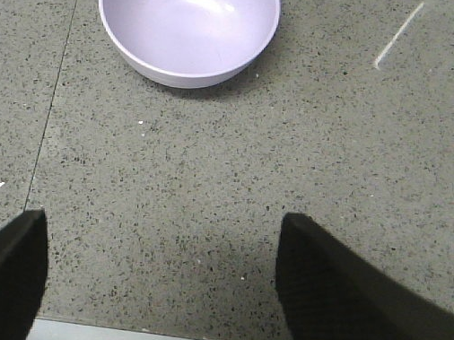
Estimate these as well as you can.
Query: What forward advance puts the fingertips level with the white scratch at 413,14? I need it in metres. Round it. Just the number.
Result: 0.31
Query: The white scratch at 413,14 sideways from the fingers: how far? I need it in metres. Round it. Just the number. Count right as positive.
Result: 0.23
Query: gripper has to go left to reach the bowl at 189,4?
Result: nope
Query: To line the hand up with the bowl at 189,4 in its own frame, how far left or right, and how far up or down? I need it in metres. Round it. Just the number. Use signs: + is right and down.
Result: [0.02, -0.04]
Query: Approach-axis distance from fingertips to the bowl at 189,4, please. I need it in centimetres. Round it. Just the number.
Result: 29
